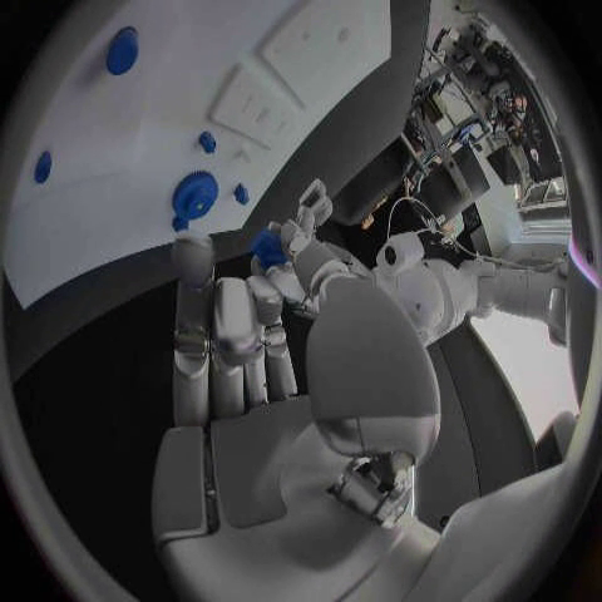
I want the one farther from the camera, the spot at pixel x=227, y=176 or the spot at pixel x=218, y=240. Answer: spot at pixel x=218, y=240
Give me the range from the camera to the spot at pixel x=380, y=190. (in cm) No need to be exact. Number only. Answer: 109
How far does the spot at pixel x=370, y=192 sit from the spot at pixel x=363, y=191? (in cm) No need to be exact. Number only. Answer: 6
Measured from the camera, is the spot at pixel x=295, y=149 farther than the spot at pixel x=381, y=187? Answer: Nope.
